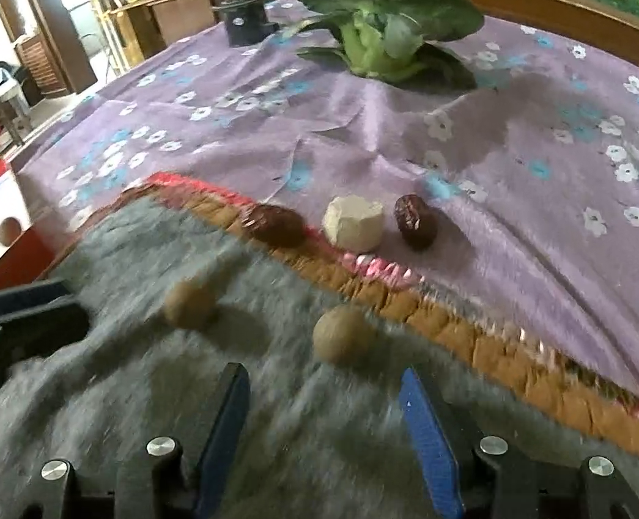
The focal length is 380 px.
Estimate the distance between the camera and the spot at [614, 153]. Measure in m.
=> ~0.207 meters
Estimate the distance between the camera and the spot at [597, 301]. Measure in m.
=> ~0.137 meters
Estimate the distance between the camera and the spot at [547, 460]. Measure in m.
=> ~0.101 meters
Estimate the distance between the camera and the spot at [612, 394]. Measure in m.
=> ~0.105 meters
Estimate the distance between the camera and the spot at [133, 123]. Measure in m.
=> ~0.323 meters
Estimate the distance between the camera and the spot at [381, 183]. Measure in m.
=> ~0.191 meters
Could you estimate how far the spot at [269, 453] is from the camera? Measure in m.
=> ~0.122 meters
